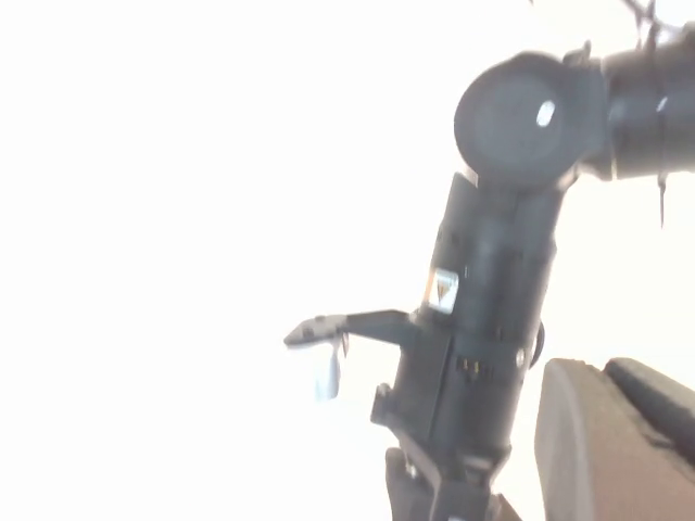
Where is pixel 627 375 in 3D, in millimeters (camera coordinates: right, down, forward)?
(44, 16, 102)

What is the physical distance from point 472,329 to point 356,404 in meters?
0.206

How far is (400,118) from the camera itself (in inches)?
26.60

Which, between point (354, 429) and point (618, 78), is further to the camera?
point (354, 429)

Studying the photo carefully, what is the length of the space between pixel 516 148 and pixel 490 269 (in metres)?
0.058

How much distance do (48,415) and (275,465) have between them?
7.10 inches

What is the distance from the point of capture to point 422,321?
0.328 meters

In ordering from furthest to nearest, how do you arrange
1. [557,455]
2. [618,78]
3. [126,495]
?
[126,495] → [618,78] → [557,455]

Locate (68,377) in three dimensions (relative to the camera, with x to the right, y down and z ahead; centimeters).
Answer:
(-21.9, 8.6, 52.8)

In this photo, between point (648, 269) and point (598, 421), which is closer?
point (598, 421)

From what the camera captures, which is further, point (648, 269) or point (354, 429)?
point (648, 269)

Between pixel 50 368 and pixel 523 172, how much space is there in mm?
415

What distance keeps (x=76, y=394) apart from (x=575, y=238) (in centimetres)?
51.9

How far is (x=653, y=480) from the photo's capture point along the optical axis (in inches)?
2.74

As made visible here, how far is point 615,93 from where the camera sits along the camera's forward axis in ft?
0.972

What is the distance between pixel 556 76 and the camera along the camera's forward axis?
299 mm

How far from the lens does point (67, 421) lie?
1.618ft

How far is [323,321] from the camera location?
1.162ft

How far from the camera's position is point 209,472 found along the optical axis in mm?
453

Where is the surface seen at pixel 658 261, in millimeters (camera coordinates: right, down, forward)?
(327, -9, 686)

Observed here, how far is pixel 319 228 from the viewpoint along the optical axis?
66.8 cm

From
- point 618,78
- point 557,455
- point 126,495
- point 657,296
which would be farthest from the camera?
point 657,296

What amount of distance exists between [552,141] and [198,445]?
323 millimetres
